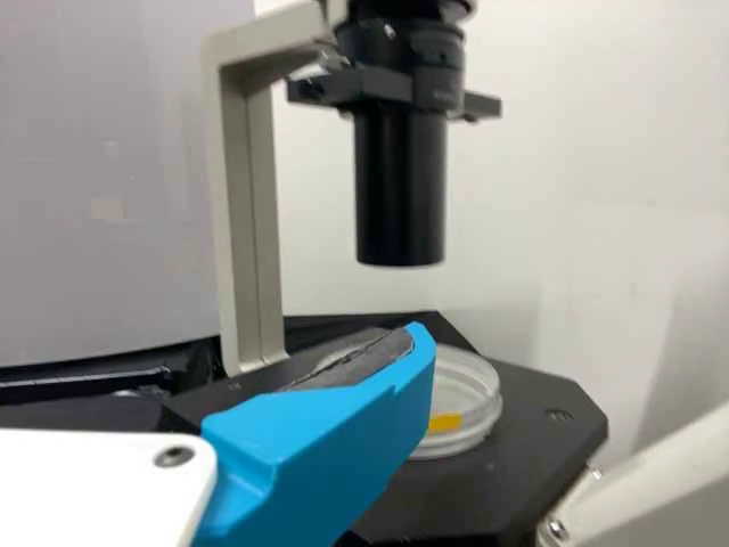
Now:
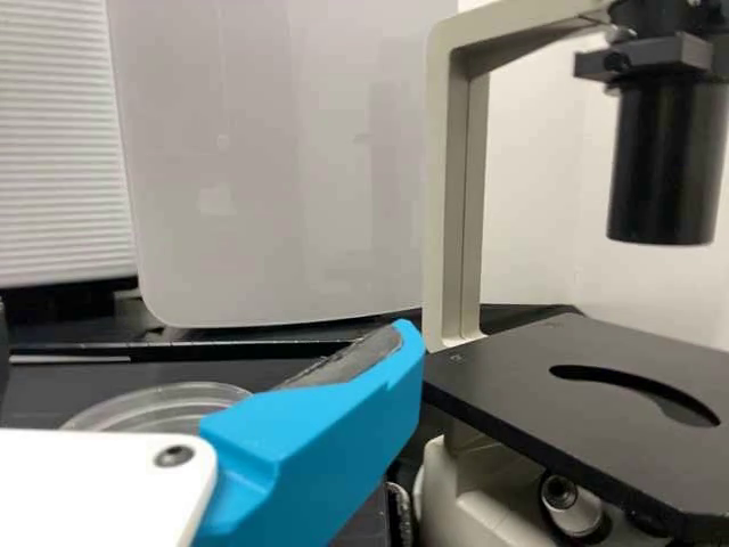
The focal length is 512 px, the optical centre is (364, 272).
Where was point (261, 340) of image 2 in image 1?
[44, 379]
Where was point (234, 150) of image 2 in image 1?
out of view
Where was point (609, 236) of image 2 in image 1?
[360, 259]
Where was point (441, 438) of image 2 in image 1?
hidden
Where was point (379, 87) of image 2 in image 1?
[173, 100]
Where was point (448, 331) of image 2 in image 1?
[246, 355]
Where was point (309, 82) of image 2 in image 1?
[88, 93]
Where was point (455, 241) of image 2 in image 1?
[247, 262]
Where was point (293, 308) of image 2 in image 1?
[86, 340]
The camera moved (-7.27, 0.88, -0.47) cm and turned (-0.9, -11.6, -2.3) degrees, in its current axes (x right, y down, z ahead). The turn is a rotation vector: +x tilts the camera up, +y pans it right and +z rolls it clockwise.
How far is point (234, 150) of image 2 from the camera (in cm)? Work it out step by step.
Match in image 1: out of view, so can't triangulate
Estimated depth ≈ 41.2 cm
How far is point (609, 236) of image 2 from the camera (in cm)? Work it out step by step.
Match in image 1: (360, 259)
Lens distortion: small
Corrected for the turn = (360, 259) rotated by (0.9, 11.6, 2.3) degrees = (466, 253)
Parallax in x = 466 - 609 = -143 px
Pixels from centre = 466 - 364 = 102 px
Depth = (focal length * move right - pixels from centre * move ahead) / parallax = (512 * (-7.27) - 102 * (-0.47)) / (-143) = (-3722.24 - (-47.94)) / (-143) = -3674.3 / (-143) = 25.7 cm
